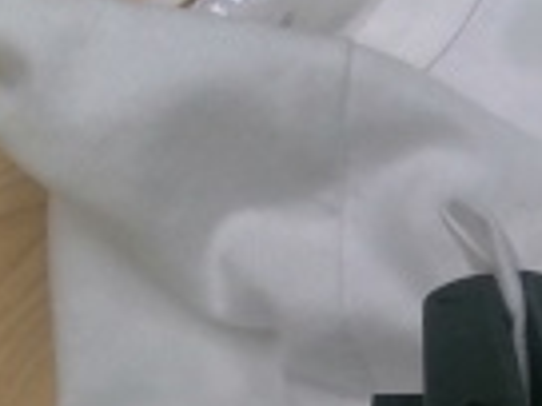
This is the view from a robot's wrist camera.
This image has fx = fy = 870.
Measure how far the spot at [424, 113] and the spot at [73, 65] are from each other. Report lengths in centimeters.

5.0 centimeters

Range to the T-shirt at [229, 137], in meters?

0.129 meters

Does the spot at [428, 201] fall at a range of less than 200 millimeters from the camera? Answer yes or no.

yes

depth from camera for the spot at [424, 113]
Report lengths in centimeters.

13.1 centimeters

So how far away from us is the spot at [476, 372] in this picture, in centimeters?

8.2 centimeters

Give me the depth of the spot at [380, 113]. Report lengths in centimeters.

13.1 centimeters

